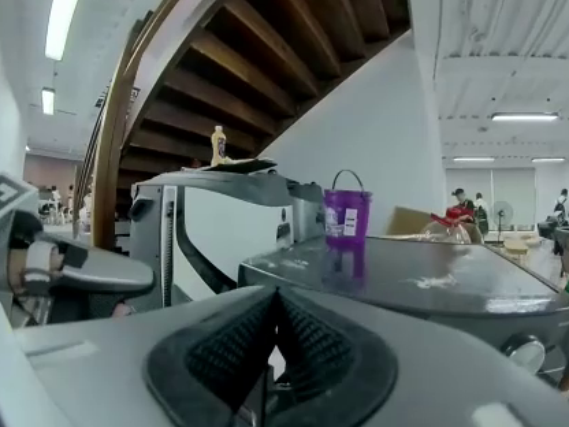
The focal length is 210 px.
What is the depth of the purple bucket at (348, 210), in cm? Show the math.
Real size ≈ 14.2 cm
Edges: (324, 210), (368, 210)
Apparent size = 368 − 324 = 44 px
Distance = focal length × real size / apparent size = 210 × 14.2 / 44 = 67.8 cm
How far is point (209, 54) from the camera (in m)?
1.03
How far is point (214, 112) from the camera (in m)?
1.55
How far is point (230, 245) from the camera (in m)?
0.64
